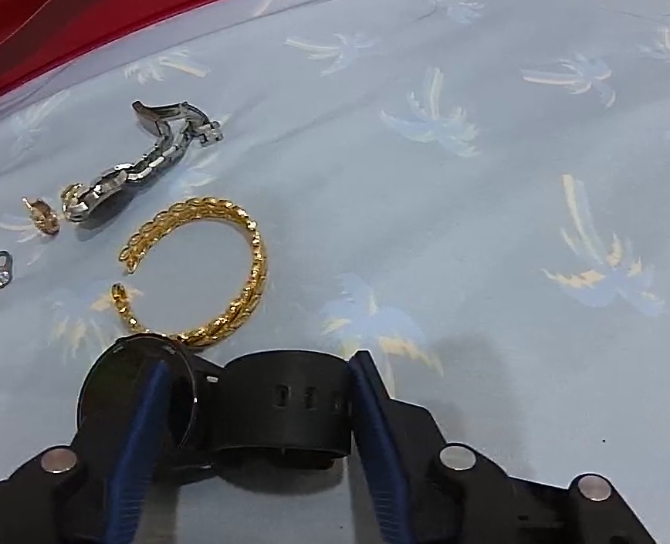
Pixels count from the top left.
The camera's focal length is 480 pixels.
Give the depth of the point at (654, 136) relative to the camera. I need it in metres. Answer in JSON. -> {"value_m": 0.168}
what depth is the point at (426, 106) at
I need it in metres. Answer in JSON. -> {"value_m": 0.193}
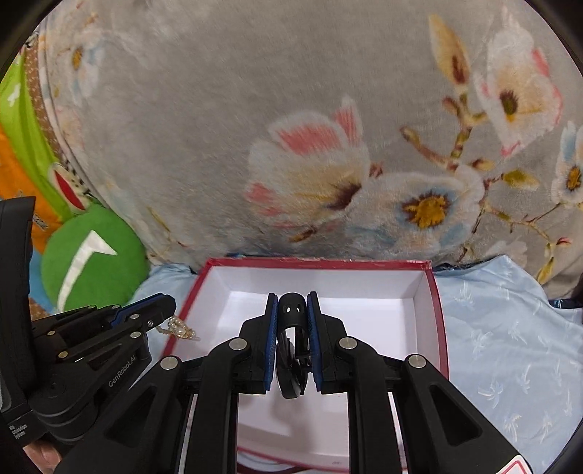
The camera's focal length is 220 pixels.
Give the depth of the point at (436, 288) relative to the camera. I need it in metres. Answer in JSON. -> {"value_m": 0.226}
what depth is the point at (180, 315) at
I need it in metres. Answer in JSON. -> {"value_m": 0.274}
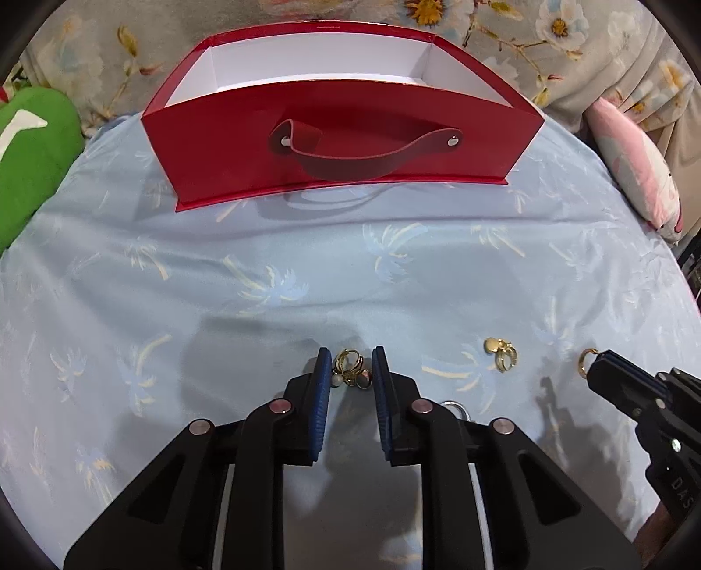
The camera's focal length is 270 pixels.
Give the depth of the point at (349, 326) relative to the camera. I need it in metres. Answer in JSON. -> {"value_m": 0.141}
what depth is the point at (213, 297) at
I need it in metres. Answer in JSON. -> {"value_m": 0.142}
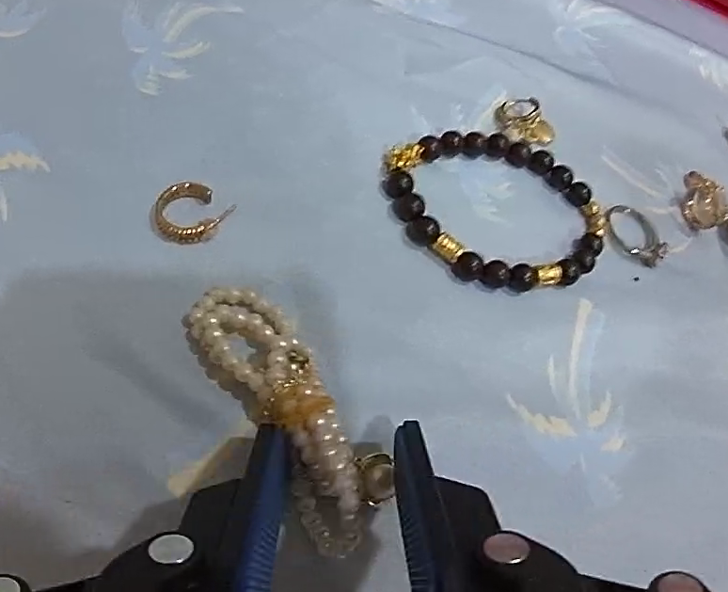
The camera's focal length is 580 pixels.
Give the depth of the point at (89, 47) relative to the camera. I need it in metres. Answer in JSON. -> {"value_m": 0.168}
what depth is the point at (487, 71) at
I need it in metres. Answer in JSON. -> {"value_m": 0.198}
